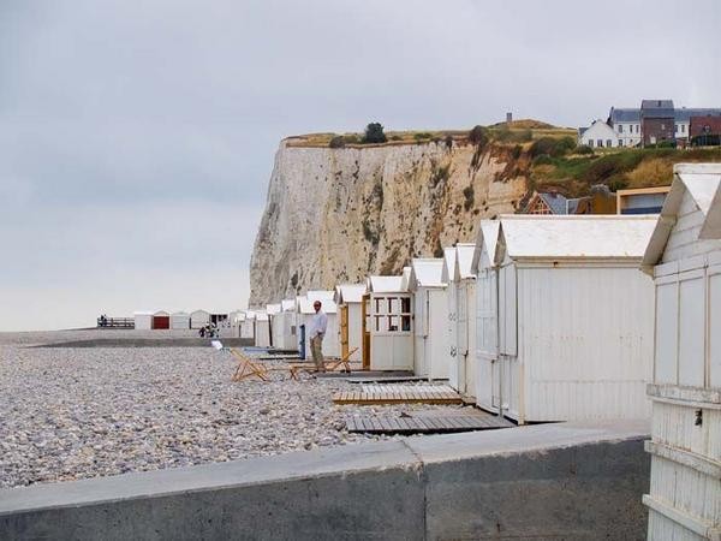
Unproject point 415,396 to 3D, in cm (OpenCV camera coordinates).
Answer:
(94, 215, 1947)

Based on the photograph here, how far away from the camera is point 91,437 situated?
15023mm

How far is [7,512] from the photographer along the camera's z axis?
7.95 m

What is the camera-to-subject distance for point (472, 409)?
1728 centimetres

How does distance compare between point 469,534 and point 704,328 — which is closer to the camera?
point 704,328

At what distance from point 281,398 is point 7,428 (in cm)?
573

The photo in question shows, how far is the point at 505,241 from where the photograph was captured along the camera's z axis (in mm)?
14469

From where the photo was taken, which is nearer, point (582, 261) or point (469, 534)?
point (469, 534)

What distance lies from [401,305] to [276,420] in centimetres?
1063

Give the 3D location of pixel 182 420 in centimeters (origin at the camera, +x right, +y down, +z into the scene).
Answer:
(-269, 225, 1714)

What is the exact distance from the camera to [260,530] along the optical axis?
8.11m

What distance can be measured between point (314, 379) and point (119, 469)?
14.8 metres

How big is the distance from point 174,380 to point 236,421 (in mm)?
11587

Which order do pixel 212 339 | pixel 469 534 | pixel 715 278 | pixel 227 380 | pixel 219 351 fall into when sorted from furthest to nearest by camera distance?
pixel 212 339 → pixel 219 351 → pixel 227 380 → pixel 469 534 → pixel 715 278

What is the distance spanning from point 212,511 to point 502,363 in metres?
7.77

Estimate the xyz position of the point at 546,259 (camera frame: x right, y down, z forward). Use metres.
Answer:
(2.27, -0.14, 13.89)

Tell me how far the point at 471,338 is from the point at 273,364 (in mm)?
18112

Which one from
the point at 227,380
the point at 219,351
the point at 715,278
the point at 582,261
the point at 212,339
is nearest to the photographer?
the point at 715,278

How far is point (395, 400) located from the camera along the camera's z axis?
18844 mm

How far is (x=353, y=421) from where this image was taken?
15383 mm

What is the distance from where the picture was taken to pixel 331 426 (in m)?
15.4

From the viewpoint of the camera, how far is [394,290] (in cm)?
2742

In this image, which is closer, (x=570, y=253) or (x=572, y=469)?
(x=572, y=469)
